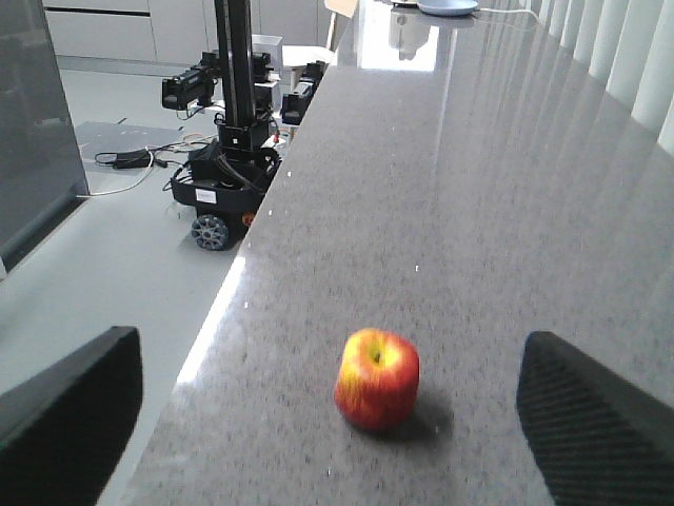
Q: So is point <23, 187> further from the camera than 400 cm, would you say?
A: No
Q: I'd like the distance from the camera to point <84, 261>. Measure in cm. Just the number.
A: 203.2
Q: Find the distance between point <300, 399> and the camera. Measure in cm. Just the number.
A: 45.0
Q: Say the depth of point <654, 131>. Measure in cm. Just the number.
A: 101.8
